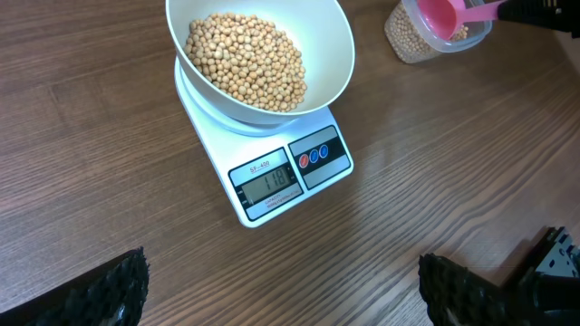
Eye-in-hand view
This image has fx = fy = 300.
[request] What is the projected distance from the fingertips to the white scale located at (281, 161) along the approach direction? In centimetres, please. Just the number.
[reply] 20.8
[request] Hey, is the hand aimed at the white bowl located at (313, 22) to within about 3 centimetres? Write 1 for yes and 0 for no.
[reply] 0
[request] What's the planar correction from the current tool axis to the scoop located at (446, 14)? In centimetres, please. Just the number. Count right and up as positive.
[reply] +20.8, +8.1
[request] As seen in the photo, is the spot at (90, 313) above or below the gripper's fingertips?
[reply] below
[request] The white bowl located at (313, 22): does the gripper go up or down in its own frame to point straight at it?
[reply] up
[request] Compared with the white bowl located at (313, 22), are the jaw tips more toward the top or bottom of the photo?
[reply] bottom
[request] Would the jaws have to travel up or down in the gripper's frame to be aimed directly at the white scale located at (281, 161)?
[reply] down
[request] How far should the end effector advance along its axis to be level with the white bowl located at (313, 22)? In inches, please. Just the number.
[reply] 10.7
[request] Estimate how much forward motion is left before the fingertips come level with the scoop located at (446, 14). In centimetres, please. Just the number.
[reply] 36.7
